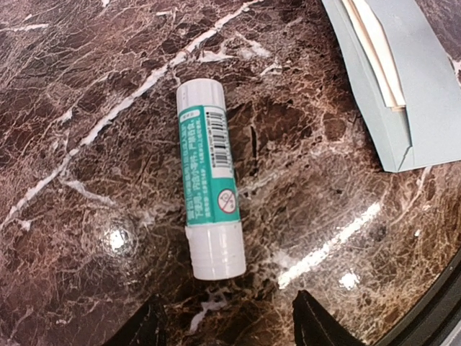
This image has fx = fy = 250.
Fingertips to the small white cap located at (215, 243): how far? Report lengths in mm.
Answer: Approx. 27 mm
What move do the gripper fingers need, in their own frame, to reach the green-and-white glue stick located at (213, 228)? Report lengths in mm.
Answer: 7 mm to the left / 28 mm up / 17 mm forward
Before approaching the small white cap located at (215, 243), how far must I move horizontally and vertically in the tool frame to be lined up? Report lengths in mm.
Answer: 6 mm to the left / 22 mm up
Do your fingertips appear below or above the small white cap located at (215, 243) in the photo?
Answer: Below
